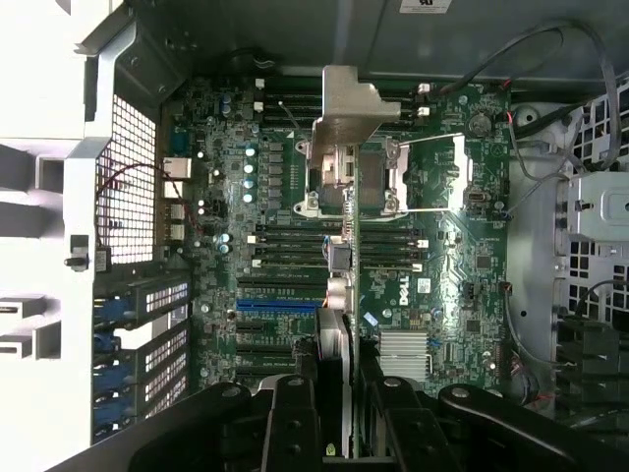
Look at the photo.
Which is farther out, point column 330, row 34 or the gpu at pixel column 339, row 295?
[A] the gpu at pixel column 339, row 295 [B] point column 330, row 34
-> [B]
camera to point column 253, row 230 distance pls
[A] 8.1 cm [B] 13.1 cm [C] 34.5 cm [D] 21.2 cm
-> [C]
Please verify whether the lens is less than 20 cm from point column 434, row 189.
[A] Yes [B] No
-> [B]
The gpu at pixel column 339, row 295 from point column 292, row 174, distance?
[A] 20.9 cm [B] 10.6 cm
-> [A]
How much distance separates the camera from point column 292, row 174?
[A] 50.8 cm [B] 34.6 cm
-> [B]
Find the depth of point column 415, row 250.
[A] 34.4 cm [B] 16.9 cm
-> [A]
